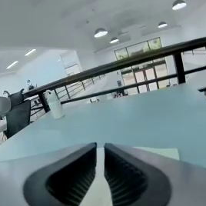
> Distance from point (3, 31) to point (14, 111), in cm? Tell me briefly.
The distance from point (14, 111) to point (3, 31) is 239cm.
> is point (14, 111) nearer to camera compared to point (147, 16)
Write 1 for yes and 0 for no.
1
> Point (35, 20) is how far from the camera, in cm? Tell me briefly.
The distance from the camera to point (35, 20) is 271cm.
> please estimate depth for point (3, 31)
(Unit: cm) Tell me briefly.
The scene depth at point (3, 31) is 193cm.
